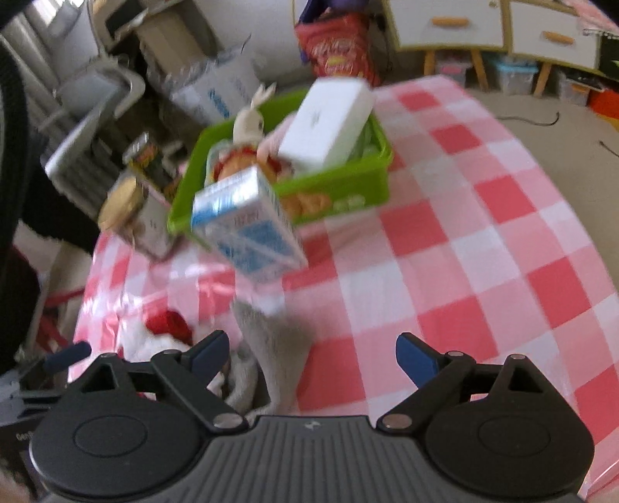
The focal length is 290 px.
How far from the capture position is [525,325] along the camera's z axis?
0.597 feet

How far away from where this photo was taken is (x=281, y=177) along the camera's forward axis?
29.8 cm

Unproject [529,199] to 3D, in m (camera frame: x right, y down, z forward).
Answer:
(0.226, -0.071, 0.230)

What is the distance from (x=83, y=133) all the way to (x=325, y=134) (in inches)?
40.67

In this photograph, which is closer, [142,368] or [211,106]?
[142,368]

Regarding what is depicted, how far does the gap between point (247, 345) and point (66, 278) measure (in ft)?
5.39

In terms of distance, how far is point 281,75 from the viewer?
3.791ft

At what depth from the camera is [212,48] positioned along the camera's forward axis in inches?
42.41

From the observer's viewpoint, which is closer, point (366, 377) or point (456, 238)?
point (366, 377)

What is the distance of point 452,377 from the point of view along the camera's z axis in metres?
0.07

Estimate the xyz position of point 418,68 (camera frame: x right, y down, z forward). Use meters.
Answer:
(0.433, -0.816, 0.907)

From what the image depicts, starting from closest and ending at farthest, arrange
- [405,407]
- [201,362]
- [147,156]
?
[405,407] < [201,362] < [147,156]

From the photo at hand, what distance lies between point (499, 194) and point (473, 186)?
0.096 ft

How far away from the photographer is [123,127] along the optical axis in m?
1.29

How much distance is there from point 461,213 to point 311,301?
17.0 cm

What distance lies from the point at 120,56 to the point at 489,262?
1.33 metres

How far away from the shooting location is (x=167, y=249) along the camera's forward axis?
14.33 inches

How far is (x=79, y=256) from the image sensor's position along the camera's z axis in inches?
48.66

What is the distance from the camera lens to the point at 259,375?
0.22 m

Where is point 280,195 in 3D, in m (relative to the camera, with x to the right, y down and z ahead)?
(-0.028, -0.068, 0.259)

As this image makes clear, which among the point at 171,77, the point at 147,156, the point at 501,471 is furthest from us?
the point at 171,77

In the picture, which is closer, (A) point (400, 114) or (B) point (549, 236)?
(B) point (549, 236)

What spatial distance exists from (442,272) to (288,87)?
131.2 centimetres
